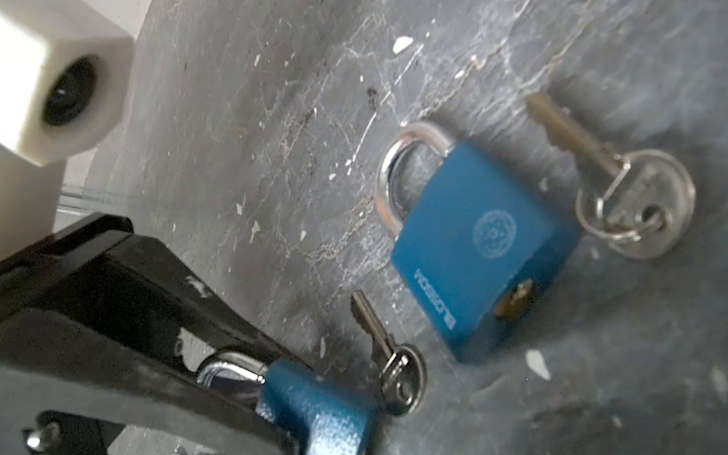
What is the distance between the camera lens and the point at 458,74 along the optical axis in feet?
0.44

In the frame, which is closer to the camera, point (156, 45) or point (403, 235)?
point (403, 235)

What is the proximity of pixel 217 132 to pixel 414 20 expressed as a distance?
0.555 feet

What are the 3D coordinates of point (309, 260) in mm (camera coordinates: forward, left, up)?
(183, 22, -13)

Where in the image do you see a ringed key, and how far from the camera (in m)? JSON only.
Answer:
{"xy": [630, 201], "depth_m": 0.089}

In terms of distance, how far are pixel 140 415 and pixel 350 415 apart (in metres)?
0.06

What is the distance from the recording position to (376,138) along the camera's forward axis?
0.527 feet

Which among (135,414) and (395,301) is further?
(395,301)

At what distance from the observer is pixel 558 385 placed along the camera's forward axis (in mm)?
97

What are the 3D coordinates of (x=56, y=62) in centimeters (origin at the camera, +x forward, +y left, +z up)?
(10.2, 6.6, 3.3)

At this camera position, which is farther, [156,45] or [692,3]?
[156,45]

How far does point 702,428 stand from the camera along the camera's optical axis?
76 millimetres

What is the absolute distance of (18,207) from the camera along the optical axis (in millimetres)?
130

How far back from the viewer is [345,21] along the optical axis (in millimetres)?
189

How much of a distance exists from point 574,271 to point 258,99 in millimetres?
192

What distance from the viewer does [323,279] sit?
173 mm

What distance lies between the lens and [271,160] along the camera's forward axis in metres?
0.22

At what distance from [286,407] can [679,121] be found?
0.12m
